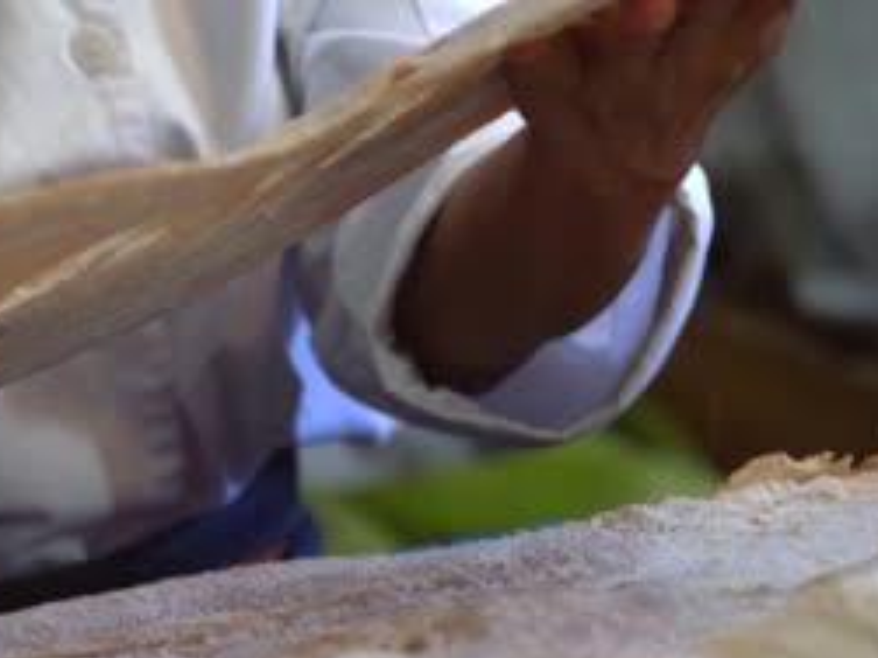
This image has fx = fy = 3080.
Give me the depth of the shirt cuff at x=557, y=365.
I'd say 48.3 inches.

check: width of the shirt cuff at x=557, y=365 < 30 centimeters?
Yes.

